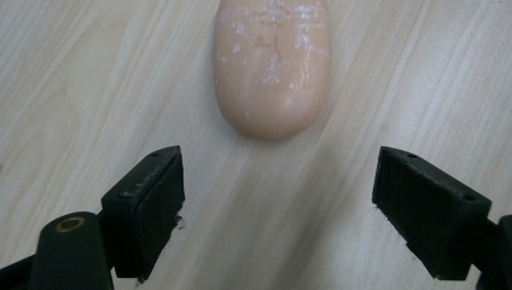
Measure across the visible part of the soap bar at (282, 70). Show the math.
Physical span ≈ 5.4 cm
Edges: (214, 70), (330, 70)
Apparent span = 330 − 214 = 116 px
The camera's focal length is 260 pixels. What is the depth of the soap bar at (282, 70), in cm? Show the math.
Depth = focal length × physical span / apparent span = 260 × 5.4 / 116 = 12.1 cm
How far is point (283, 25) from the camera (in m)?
0.119
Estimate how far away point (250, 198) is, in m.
0.138
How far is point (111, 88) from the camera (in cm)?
15.2
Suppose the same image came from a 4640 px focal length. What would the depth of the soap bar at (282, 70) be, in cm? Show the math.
Depth = focal length × physical span / apparent span = 4640 × 5.4 / 116 = 216.0 cm
